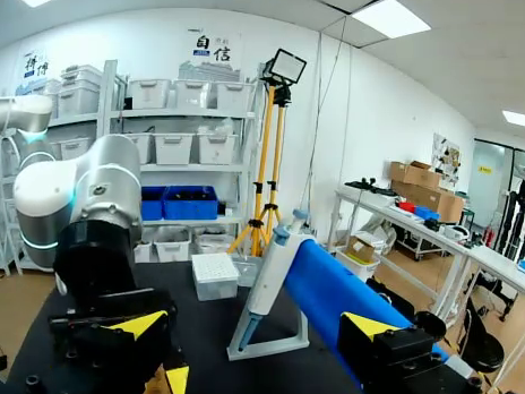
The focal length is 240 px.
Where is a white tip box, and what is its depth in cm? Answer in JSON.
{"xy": [215, 276], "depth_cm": 56.1}
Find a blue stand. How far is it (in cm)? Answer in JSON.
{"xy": [297, 343], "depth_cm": 43.7}
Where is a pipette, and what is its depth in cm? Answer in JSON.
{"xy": [268, 285], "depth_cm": 29.2}
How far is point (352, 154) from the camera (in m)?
2.665
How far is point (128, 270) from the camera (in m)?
0.178
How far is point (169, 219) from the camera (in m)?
1.720
